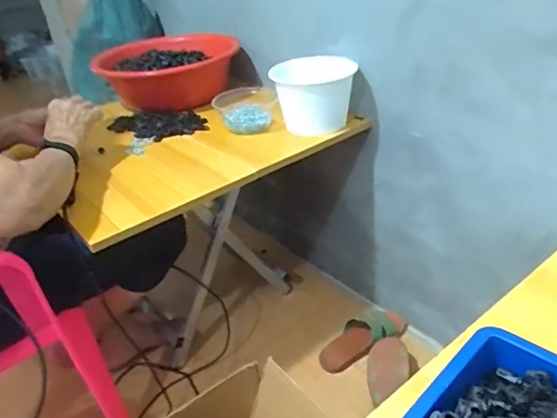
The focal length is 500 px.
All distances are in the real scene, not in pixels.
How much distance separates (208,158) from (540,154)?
0.623m

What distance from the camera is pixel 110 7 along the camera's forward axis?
4.665 ft

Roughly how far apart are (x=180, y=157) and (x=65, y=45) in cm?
148.5

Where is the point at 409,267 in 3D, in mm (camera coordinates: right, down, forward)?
(286, 128, 1087)

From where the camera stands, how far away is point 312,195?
148.6 centimetres

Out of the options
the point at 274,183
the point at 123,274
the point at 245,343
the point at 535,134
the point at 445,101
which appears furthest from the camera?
the point at 274,183

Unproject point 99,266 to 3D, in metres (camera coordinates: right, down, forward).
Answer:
(-0.313, 0.100, 0.870)

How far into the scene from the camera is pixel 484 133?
794 millimetres

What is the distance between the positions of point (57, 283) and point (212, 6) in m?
0.776

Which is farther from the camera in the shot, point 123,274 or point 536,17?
point 123,274

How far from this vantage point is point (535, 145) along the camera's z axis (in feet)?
2.428

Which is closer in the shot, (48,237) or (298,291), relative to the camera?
(48,237)

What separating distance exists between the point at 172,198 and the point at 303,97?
1.090 feet

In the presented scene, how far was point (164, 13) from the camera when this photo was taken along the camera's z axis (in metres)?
1.504

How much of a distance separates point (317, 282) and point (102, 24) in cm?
101.0

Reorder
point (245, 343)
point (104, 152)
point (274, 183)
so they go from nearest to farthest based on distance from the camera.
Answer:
1. point (104, 152)
2. point (245, 343)
3. point (274, 183)

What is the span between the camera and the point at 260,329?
1221mm

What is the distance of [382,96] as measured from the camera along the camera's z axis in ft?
3.133

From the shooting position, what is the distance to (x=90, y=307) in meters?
0.915

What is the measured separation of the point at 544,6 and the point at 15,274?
848 millimetres

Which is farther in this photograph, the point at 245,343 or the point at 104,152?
the point at 245,343

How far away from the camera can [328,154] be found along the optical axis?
1.421 metres

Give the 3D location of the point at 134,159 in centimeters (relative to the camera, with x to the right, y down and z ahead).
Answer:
(-28.7, -9.7, 99.0)
